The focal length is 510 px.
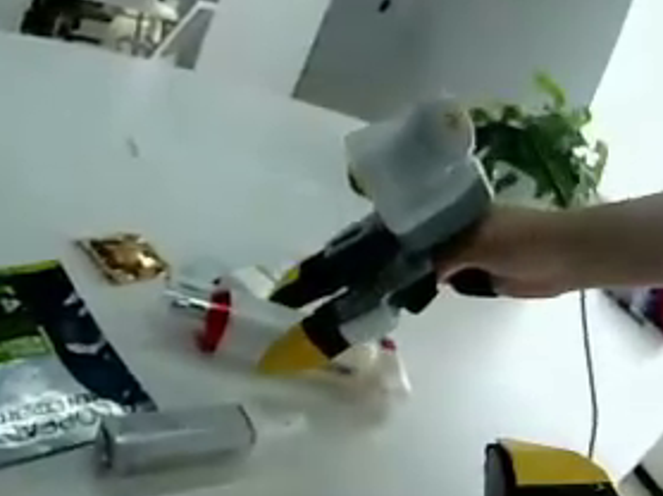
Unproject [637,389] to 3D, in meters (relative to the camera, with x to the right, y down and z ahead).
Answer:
(0.501, 0.224, 0.677)

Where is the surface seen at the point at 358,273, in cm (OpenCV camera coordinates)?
(2.0, 1.7, 35.6)

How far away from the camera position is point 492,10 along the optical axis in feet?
9.209

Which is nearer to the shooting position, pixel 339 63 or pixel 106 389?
pixel 106 389

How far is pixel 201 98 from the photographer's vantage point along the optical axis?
3.165 ft

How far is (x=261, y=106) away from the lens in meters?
1.118

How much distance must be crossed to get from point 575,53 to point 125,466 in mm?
2925

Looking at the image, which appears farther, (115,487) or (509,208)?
(509,208)

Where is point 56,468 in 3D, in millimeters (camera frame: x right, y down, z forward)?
(-134, 117, 214)

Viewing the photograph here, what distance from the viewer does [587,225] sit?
10.93 inches

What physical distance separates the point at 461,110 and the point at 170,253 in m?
0.289

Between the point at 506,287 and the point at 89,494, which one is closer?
the point at 89,494

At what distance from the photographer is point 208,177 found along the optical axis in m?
0.626

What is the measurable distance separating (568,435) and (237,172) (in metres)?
0.535

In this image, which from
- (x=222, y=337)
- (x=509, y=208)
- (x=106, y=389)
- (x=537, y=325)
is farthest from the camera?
(x=537, y=325)

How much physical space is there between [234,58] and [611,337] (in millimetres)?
2687

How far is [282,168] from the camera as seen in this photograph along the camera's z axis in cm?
78.7

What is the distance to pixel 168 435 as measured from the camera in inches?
9.52

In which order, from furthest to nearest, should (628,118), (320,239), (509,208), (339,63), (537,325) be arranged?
1. (339,63)
2. (628,118)
3. (537,325)
4. (320,239)
5. (509,208)

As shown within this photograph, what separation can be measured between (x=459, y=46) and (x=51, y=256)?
122.45 inches

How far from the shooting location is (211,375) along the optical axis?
33.2 cm

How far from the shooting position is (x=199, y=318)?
0.377m

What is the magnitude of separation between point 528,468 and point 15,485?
22.6cm
